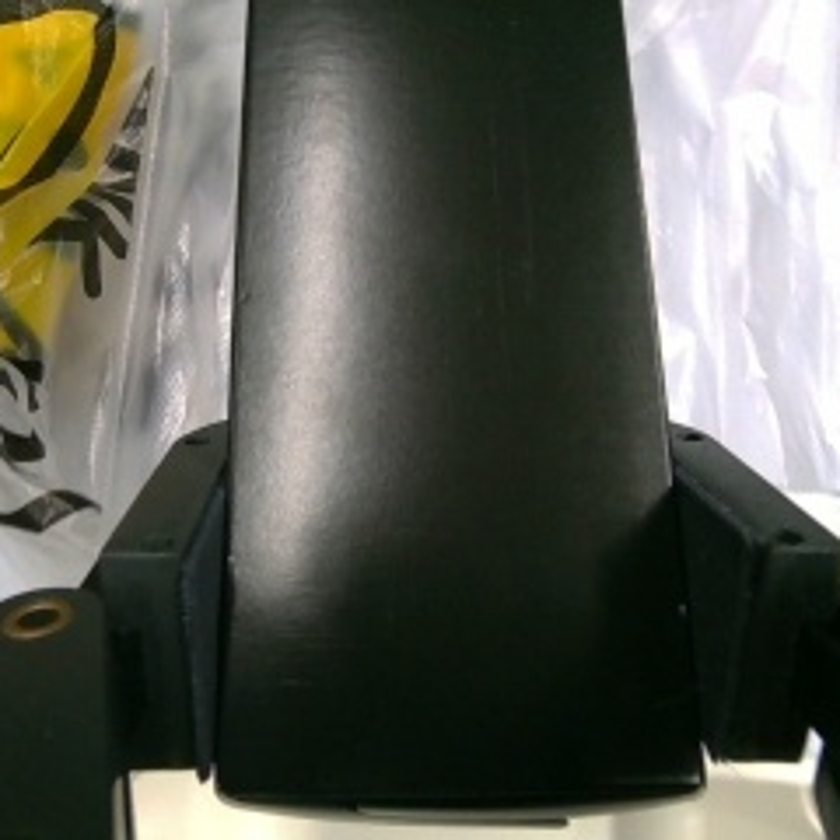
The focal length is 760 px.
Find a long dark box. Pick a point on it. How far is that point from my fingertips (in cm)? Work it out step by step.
Where the fingertips would meet: pixel (433, 464), depth ≈ 11.2 cm
Long dark box: pixel (460, 673), depth ≈ 7.9 cm
Forward = object depth − fingertip depth = 7.9 − 11.2 = -3.3 cm
Right of the fingertips ≈ 0.0 cm
Down from the fingertips ≈ 2.0 cm
Total distance = √(forward² + right² + down²) = √((-3.3)² + 0.0² + 2.0²) = 3.9 cm
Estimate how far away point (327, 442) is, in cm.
8.5
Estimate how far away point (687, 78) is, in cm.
27.4
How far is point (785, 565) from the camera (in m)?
0.07
